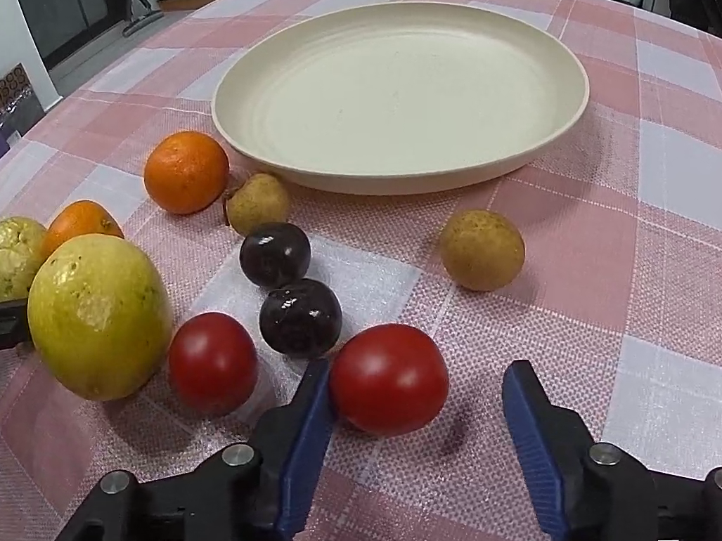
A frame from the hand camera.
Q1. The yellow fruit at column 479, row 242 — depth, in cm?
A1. 13.4 centimetres

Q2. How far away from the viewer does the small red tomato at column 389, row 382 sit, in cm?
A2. 10.3 centimetres

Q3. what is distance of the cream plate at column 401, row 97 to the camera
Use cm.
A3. 22.3 centimetres

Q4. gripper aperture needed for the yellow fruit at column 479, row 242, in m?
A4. 0.028 metres

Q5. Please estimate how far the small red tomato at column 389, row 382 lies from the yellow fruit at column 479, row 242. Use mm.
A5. 54 millimetres

